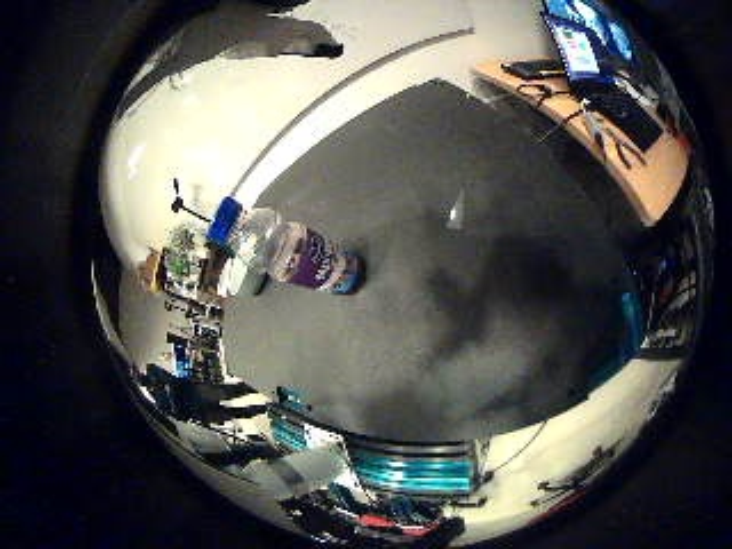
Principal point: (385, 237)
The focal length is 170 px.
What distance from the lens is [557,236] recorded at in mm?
157

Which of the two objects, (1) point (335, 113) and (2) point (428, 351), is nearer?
(2) point (428, 351)

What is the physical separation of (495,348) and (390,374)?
0.402 ft

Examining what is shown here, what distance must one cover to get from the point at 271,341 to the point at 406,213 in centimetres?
39.7

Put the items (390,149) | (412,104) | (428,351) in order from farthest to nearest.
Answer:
(412,104) > (390,149) > (428,351)

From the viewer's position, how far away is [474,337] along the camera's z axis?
0.511 feet

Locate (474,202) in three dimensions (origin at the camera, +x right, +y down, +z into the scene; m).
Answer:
(0.107, -0.041, 0.229)

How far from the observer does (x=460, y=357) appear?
15.1cm

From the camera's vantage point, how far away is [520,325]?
140 millimetres

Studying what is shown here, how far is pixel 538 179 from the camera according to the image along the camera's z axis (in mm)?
197

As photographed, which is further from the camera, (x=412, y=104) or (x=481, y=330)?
(x=412, y=104)

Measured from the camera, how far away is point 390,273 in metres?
0.237

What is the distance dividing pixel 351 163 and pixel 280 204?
35.0cm

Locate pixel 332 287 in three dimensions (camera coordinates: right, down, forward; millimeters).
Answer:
(-81, 70, 209)

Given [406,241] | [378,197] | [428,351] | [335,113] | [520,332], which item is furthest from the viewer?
[335,113]

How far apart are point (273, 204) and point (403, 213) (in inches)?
24.91

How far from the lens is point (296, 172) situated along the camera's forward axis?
25.63 inches

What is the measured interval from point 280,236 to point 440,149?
300mm

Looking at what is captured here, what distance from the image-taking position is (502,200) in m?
0.212

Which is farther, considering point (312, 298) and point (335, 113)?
point (335, 113)

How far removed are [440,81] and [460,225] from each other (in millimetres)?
614

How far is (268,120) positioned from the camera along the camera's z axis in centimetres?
58.1

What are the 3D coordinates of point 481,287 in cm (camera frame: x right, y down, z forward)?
(9.4, 6.1, 17.7)
